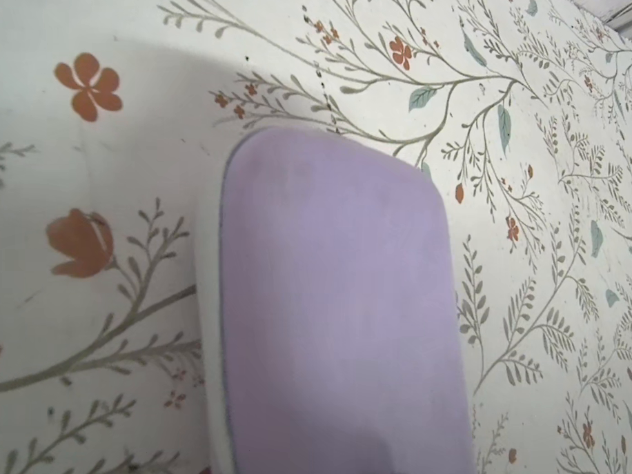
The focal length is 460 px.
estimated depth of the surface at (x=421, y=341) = 5.1 in
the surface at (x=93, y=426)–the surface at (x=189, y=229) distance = 2.0 in
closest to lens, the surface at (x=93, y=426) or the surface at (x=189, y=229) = the surface at (x=93, y=426)
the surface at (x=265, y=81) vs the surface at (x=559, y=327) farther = the surface at (x=559, y=327)
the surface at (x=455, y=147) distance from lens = 9.0 in
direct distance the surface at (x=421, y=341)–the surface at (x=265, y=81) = 3.8 in
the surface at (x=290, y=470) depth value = 3.6 in
